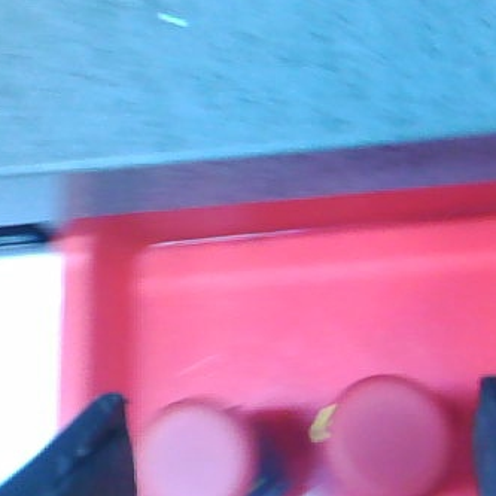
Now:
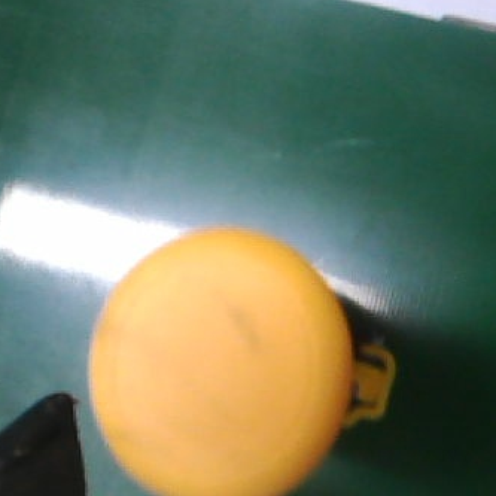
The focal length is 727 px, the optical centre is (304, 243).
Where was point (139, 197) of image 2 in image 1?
out of view
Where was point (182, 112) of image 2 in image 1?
out of view
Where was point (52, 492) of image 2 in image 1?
on the gripper
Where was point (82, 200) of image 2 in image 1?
out of view
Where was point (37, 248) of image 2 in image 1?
out of view
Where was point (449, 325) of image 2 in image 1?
out of view
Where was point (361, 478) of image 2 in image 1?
out of view
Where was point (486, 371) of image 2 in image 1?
out of view
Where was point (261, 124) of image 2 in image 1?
out of view
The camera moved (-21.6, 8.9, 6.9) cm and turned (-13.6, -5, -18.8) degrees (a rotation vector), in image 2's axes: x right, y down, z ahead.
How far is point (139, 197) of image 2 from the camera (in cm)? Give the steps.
Same point in image 1: out of view, so can't triangulate
Estimated depth ≈ 18.1 cm
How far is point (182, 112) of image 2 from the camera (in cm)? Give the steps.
Same point in image 1: out of view, so can't triangulate
Estimated depth ≈ 18.3 cm
